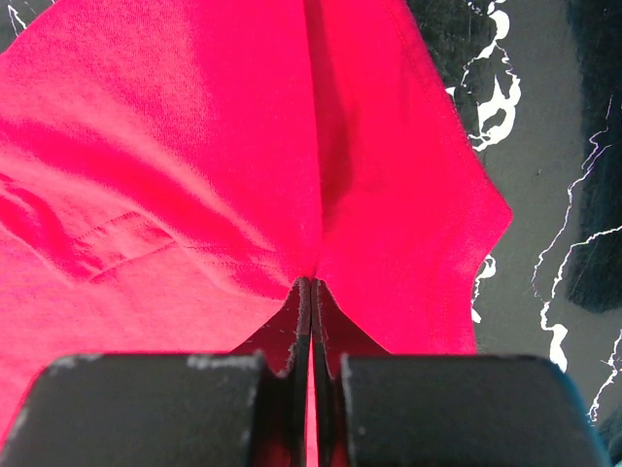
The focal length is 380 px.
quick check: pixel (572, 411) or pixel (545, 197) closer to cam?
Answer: pixel (572, 411)
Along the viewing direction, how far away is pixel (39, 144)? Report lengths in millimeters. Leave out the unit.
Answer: 164
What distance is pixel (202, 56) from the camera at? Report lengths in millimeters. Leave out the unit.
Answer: 148
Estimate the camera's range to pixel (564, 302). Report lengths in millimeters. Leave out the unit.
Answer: 194
